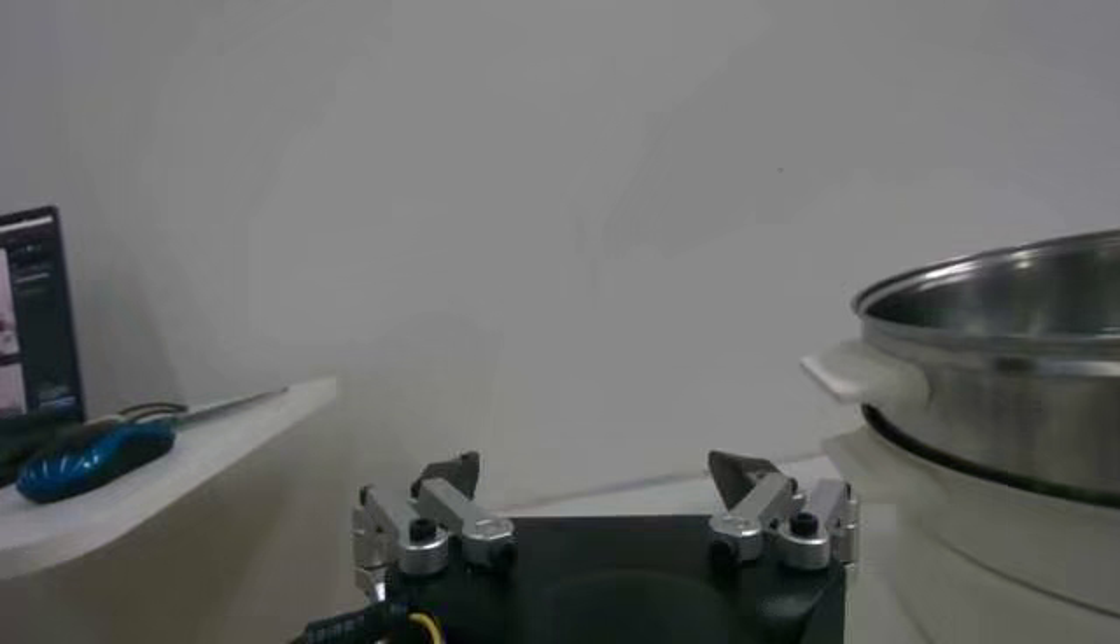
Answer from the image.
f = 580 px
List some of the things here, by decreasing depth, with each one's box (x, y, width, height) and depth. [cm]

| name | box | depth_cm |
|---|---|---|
| laptop | [0, 206, 84, 279] | 61.5 |
| blue computer mouse | [16, 420, 159, 82] | 37.0 |
| white electric cooker | [516, 427, 604, 217] | 31.8 |
| stainless steel steamer pot | [802, 231, 318, 275] | 25.2 |

